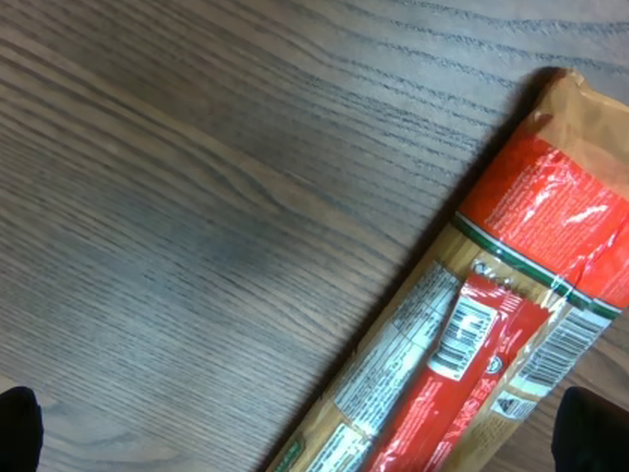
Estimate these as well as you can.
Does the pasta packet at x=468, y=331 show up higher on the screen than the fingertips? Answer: Yes.
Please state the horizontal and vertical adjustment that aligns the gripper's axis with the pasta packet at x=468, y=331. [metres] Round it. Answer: Shift 0.07 metres right and 0.04 metres down.
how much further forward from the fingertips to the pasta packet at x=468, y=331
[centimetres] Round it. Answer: Roughly 9 centimetres ahead of the tips.
